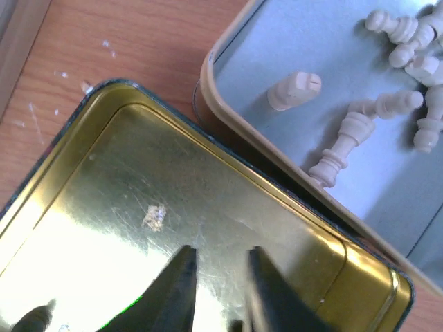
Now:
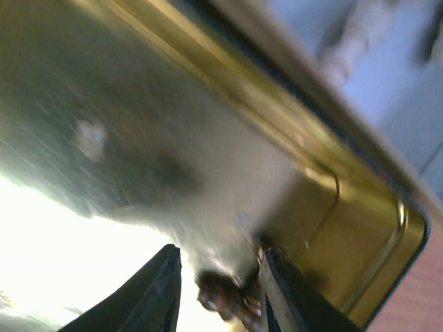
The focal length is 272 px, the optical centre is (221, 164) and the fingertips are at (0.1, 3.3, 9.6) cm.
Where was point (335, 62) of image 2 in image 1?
[332, 160]
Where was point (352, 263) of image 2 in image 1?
[359, 317]
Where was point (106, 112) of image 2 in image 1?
[168, 199]
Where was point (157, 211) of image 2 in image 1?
[199, 268]
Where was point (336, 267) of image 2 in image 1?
[346, 321]
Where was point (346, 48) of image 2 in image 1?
[340, 148]
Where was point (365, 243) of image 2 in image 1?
[369, 300]
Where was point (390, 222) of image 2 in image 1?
[387, 284]
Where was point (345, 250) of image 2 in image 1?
[353, 306]
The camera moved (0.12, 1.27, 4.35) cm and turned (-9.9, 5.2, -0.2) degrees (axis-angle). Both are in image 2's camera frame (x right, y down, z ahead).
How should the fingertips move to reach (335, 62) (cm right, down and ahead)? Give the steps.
Same point in image 1: (332, 160)
Lens distortion: small
Corrected for the turn = (332, 160) rotated by (9.9, -5.2, 0.2) degrees = (306, 114)
Parallax in y = 114 − 62 = 52 px
Pixels from centre = 114 − 164 = -50 px
Depth = (focal length × move down − pixels from centre × move ahead) ÷ parallax = (272 × 1.27 − (-50) × 4.35) ÷ 52 = (345.44 − (-217.5)) ÷ 52 = 562.94 ÷ 52 = 10.8 cm
Right of the camera = (x − centre x) × depth ÷ focal length = (335 − 221) × 10.8 ÷ 272 = 4.5 cm
Down from the camera = (y − centre y) × depth ÷ focal length = (62 − 164) × 10.8 ÷ 272 = -4.1 cm
From the fingertips = (right, down, depth) − fingertips = (4.5, -4.1, 10.8) − (0.1, 3.3, 9.6) = (4.4, -7.4, 1.2) cm
Between the fingers? no
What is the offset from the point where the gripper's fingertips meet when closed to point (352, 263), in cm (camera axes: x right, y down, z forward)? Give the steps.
Same point in image 1: (359, 317)
Lens distortion: small
Corrected for the turn = (359, 317) rotated by (9.9, -5.2, 0.2) degrees = (320, 256)
Parallax in x = 320 − 352 = -32 px
Pixels from centre = 320 − 221 = 99 px
Depth = (focal length × move right − pixels from centre × move ahead) ÷ parallax = (272 × 0.12 − 99 × 4.35) ÷ (-32) = (32.64 − 430.65) ÷ (-32) = -398.01 ÷ (-32) = 12.4 cm
Right of the camera ≈ 6.1 cm
Down from the camera ≈ 4.6 cm
From the fingertips = (right, down, depth) − fingertips = (6.1, 4.6, 12.4) − (0.1, 3.3, 9.6) = (6.0, 1.3, 2.8) cm
Between the fingers? no
